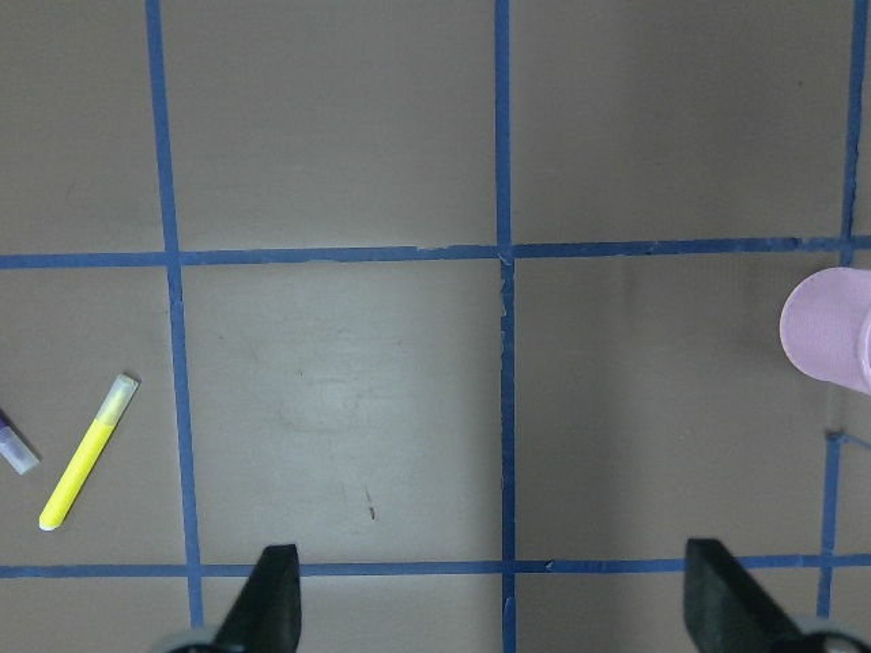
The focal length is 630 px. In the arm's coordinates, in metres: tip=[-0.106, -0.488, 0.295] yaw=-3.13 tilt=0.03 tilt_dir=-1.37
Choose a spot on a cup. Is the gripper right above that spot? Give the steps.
Cup: pixel (829, 327)
Going straight down, the gripper lands at: (462, 373)
Error right in the image ≈ 0.226 m
Error up in the image ≈ 0.034 m
Image right, in the arm's axes = (cos(yaw), sin(yaw)) = (cos(-3.13), sin(-3.13)) = (-1.000, -0.012)
Image up, in the arm's axes = (-sin(yaw), cos(yaw)) = (0.012, -1.000)
Move = error right * image right + error up * image up = 0.226 * (-1.000, -0.012) + 0.034 * (0.012, -1.000) = (-0.226, -0.037) m
Target = tip + move = (-0.106, -0.488) + (-0.226, -0.037) = (-0.332, -0.525) m
Distance to move = sqrt((-0.226)^2 + (-0.037)^2) = 0.229 m
Lined up (within 0.02 m)? 0.229 >= 0.02, so no
